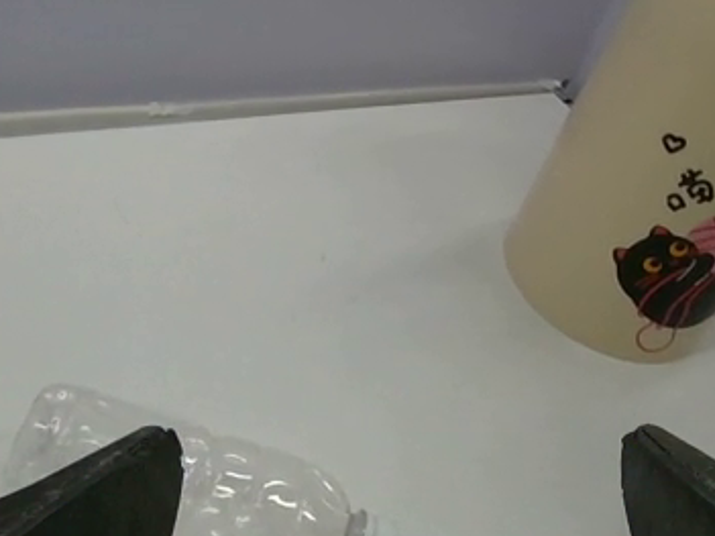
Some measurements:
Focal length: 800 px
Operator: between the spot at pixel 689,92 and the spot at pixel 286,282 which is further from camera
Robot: The spot at pixel 286,282
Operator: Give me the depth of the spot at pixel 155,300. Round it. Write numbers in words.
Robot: Fifty-eight centimetres
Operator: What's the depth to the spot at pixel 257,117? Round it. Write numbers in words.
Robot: Seventy-eight centimetres
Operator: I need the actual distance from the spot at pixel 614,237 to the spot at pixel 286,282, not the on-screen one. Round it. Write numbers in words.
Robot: Twenty-six centimetres
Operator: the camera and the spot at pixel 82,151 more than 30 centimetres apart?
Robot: Yes
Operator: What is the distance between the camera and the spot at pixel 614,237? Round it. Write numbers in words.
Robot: Sixty-one centimetres
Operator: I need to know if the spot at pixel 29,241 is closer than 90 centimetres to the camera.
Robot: Yes
